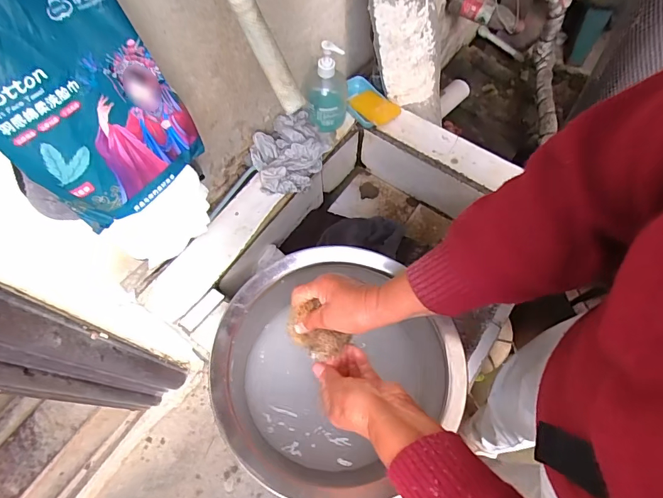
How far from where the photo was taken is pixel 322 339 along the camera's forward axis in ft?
1.604

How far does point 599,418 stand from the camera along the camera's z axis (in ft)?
0.825

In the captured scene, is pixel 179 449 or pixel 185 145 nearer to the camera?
pixel 185 145

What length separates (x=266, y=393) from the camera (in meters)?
0.557

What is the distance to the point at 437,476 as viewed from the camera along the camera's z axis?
337mm

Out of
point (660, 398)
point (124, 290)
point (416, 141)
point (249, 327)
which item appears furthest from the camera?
point (416, 141)

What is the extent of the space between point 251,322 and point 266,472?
0.665 feet

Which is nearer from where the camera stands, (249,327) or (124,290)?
(249,327)

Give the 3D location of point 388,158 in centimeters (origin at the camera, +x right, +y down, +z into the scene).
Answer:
(11.5, -18.0, 84.6)

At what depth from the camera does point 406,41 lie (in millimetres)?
758

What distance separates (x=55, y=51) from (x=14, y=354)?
420 millimetres

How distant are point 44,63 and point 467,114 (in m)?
1.397

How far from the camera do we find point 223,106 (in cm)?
62.7

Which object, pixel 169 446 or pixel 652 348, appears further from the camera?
pixel 169 446

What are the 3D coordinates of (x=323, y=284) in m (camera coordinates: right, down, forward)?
(-0.009, 0.042, 0.499)

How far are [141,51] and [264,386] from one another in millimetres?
410

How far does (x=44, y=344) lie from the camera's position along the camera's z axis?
55.9 centimetres

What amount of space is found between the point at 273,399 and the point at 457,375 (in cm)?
23.8

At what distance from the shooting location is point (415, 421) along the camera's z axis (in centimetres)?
39.1

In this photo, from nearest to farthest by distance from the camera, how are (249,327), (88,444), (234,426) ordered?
1. (234,426)
2. (249,327)
3. (88,444)

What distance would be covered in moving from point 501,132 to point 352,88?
2.834 feet

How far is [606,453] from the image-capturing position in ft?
0.770

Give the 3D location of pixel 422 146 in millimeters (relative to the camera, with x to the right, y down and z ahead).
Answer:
(174, -195, 803)
